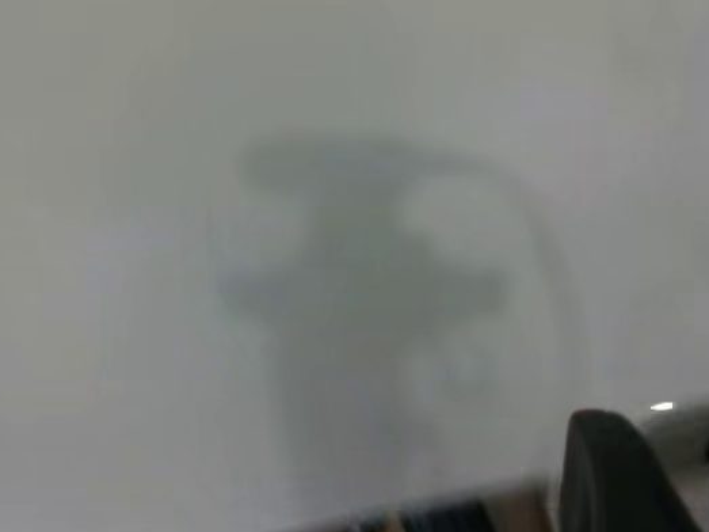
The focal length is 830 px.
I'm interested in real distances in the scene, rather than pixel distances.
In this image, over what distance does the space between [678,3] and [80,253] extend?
1.283 ft

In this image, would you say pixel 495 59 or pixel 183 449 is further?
pixel 183 449

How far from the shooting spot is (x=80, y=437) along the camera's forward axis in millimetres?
548

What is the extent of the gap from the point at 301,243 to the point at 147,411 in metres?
0.151

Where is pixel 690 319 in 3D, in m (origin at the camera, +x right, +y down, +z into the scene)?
(0.202, 0.032, 0.502)

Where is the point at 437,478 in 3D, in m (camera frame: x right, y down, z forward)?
(0.053, 0.136, 0.528)

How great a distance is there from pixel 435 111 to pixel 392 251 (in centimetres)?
8.9

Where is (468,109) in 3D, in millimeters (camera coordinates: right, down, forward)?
(68, -94, 501)

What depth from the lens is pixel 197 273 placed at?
0.528 m

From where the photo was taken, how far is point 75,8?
51.6 centimetres

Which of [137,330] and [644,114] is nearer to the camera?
[644,114]

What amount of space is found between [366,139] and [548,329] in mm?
162

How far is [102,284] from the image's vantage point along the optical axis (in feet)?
1.753

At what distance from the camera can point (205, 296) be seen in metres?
0.529

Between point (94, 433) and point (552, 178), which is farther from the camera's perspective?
point (94, 433)

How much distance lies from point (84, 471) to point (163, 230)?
0.170 meters

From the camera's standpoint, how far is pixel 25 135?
528 millimetres

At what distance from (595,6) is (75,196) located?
0.336 metres

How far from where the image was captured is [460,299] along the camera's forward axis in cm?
51.4

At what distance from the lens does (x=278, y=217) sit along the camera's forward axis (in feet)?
1.704

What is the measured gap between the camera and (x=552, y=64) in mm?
494
